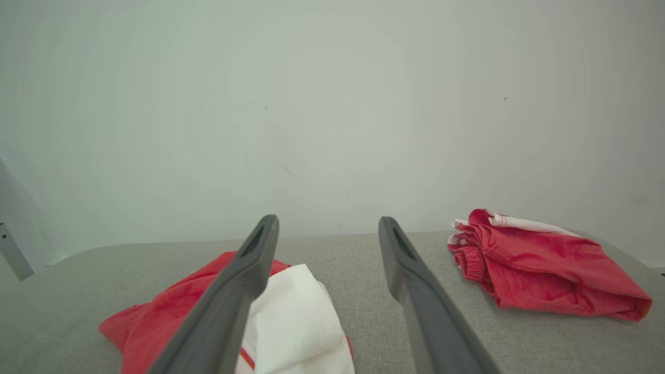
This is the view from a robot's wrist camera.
What's the depth to pixel [383, 122]? No need to be exact.
approximately 62 centimetres
depth from camera for pixel [129, 96]
No need to be exact.
approximately 69 centimetres
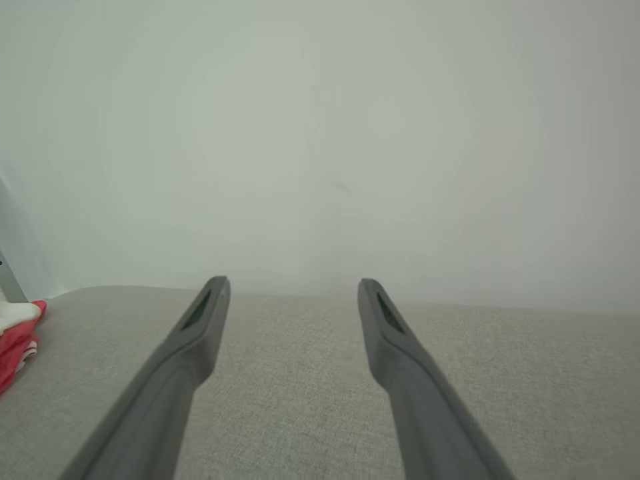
What's the depth to pixel [600, 395]? No need to be exact.
approximately 20 centimetres
depth from camera for pixel [96, 267]
No need to be exact.
approximately 89 centimetres
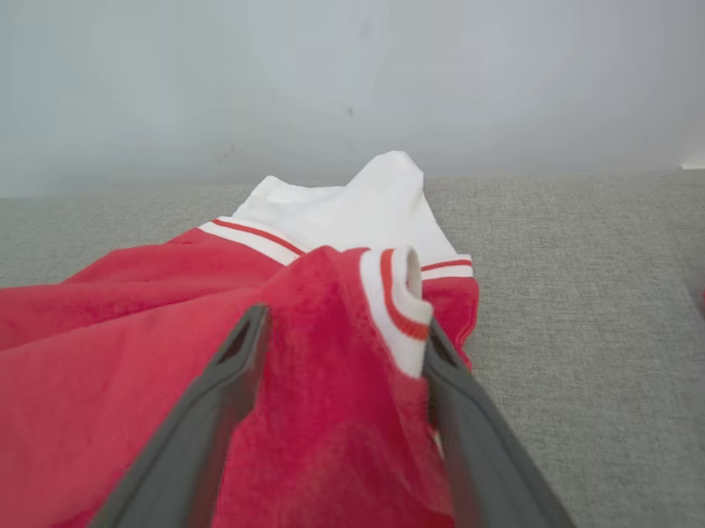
What's the depth to pixel [698, 127]? No need to be exact.
approximately 41 centimetres
depth from camera for pixel [451, 77]
No need to be exact.
approximately 40 centimetres
